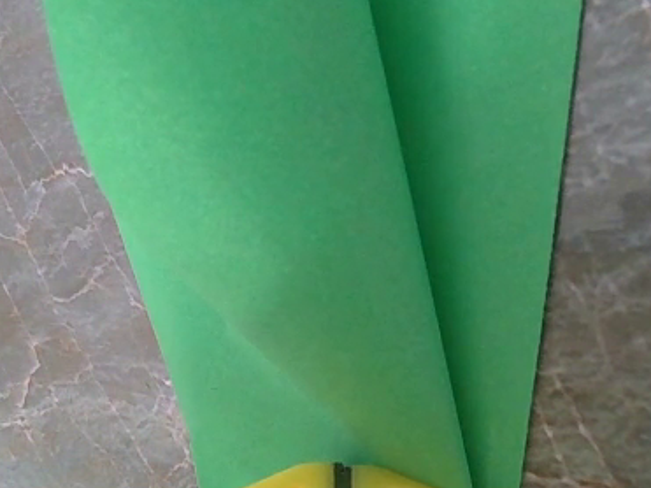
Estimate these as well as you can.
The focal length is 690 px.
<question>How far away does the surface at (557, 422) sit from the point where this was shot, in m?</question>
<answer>0.073m</answer>
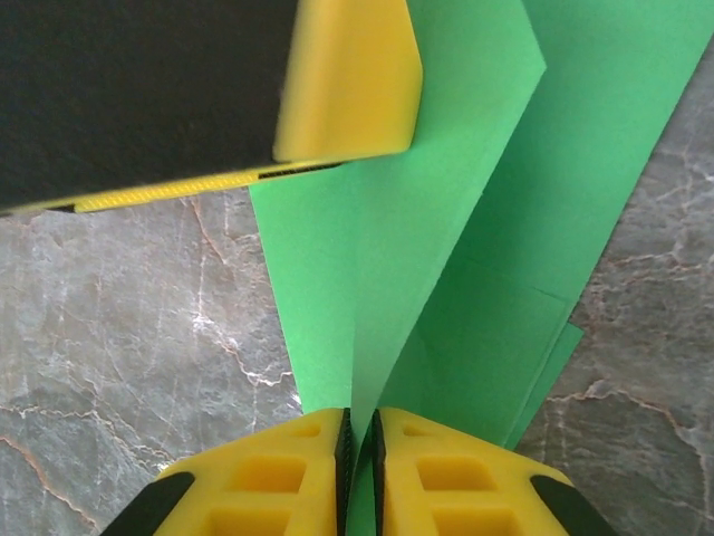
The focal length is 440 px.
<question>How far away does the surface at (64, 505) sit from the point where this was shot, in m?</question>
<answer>0.160m</answer>
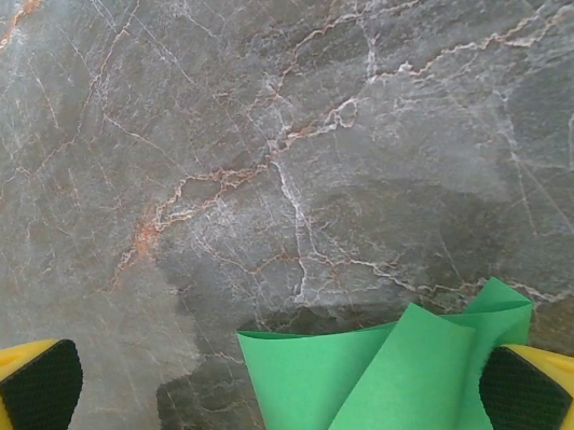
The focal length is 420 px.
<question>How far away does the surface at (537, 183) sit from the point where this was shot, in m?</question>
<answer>0.082m</answer>
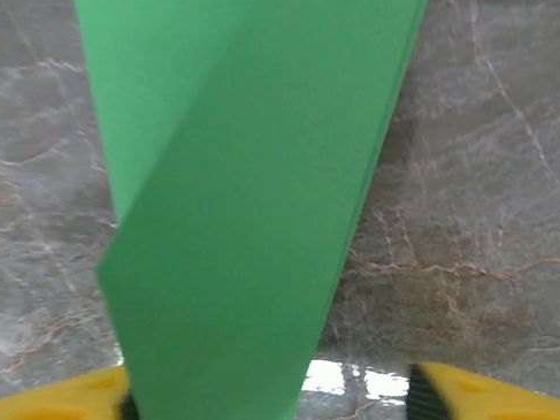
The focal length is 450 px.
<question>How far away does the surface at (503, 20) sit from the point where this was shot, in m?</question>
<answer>0.087m</answer>
